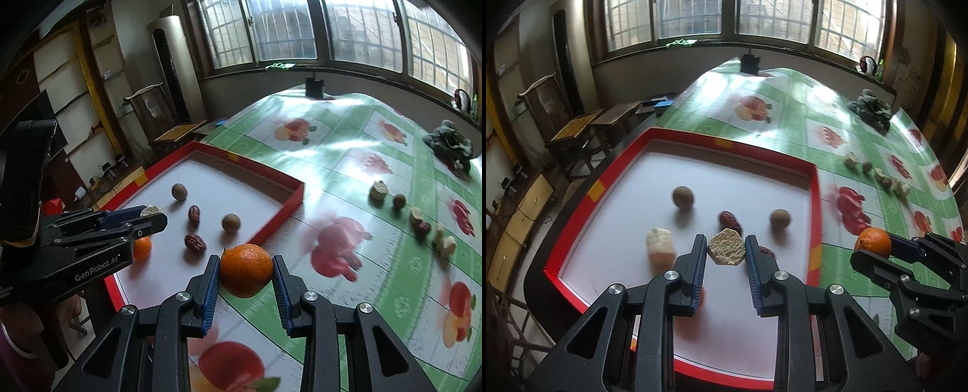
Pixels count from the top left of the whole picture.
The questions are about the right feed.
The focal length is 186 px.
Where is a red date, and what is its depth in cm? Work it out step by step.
Location: (729, 221)
Edges: (718, 218), (741, 226)
Size in the image = sqrt((741 - 718)**2 + (226 - 218)**2) = 24 px
Actual size ~ 2.5 cm
Depth = focal length * actual size / size in the image = 186 * 2.5 / 24 = 19.4 cm
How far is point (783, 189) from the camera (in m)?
0.236
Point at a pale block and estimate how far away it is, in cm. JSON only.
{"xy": [661, 250], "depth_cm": 14.9}
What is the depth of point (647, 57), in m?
1.119
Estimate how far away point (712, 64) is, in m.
1.126
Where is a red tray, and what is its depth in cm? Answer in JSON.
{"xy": [727, 142], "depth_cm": 25.4}
